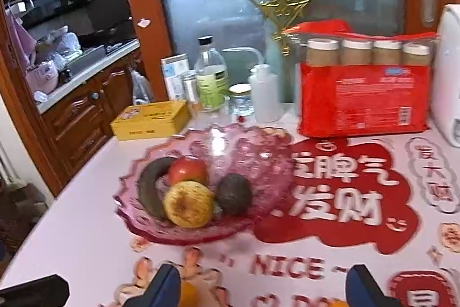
Q: Based on the image, is the dark avocado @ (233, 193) less than 26 mm across?
A: no
Q: Could you work out how the dark avocado @ (233, 193) must move to reach the red apple @ (185, 169), in terms of the camera's left/right, up/down and forward/back?
A: left 78 mm / up 36 mm / forward 33 mm
